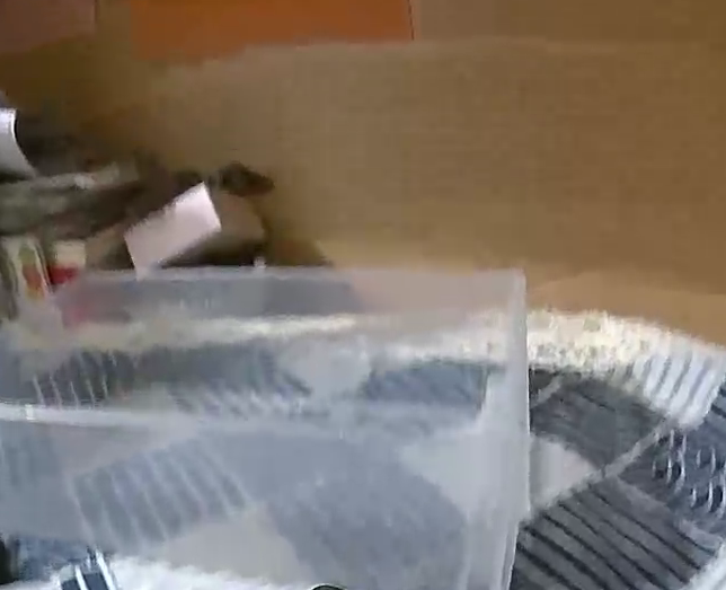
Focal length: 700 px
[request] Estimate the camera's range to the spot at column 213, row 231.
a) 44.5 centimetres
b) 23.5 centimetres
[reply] a) 44.5 centimetres
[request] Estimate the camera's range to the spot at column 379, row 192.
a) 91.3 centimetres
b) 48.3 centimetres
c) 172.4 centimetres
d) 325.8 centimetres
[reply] b) 48.3 centimetres
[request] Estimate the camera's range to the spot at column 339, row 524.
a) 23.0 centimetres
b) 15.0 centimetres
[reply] a) 23.0 centimetres
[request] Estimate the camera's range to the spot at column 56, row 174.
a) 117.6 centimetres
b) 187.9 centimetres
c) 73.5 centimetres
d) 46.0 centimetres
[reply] d) 46.0 centimetres
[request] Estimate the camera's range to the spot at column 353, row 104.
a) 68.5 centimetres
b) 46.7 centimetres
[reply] b) 46.7 centimetres
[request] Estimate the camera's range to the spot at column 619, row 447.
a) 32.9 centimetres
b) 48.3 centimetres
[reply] a) 32.9 centimetres
